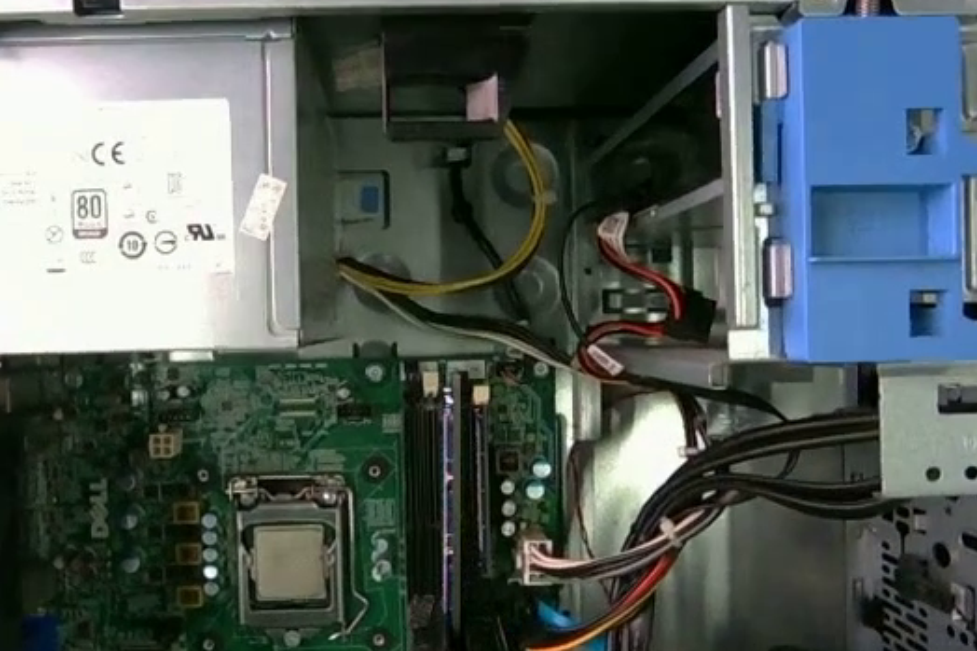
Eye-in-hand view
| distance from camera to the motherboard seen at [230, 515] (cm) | 32 |
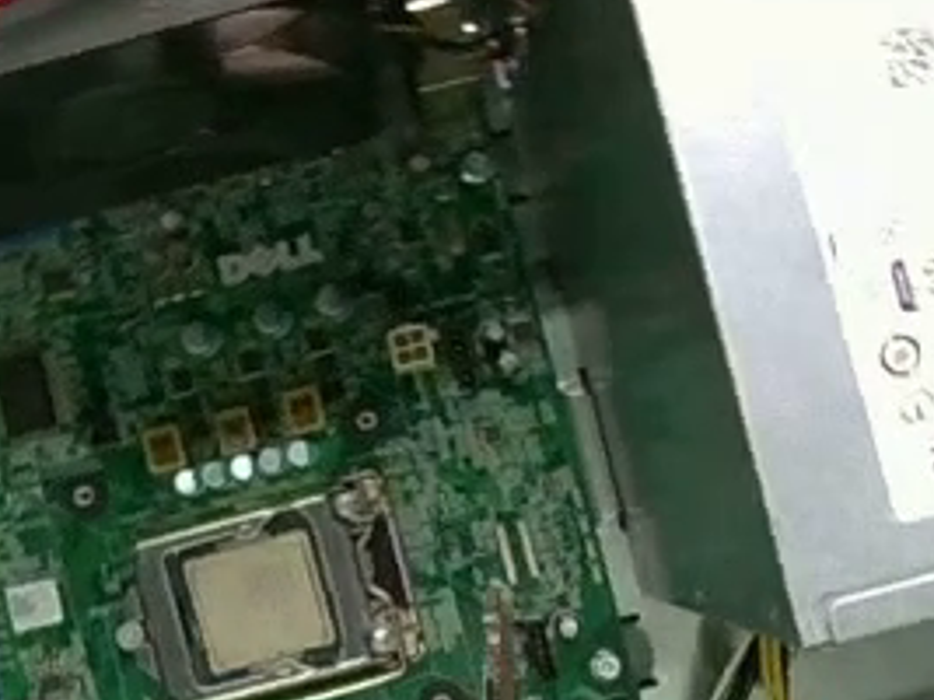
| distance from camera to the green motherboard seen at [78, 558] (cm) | 36 |
